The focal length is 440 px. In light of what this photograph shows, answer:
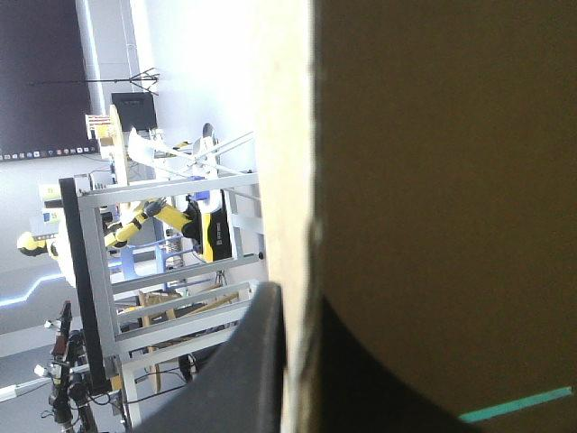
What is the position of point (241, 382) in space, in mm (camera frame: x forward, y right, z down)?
(72, -7, 30)

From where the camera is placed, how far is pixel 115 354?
147.0 centimetres

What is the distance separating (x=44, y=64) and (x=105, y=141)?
1.003 m

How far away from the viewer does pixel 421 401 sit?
6.5 cm

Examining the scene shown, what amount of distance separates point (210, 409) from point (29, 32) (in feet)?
14.278

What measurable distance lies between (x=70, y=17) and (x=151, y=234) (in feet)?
6.416

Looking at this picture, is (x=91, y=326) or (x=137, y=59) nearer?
(x=91, y=326)

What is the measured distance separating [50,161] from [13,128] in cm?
37.3

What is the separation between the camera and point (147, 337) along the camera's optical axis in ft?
5.004

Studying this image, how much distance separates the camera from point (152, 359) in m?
1.548

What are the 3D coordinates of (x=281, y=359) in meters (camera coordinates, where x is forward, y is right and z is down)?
(0.091, -0.001, 0.033)

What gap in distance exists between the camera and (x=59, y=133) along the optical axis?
3841 millimetres

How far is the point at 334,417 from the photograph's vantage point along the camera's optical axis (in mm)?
61

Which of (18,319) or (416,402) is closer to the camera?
(416,402)

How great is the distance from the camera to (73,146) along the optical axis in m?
3.901

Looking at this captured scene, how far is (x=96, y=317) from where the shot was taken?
4.692ft

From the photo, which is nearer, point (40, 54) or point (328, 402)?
point (328, 402)
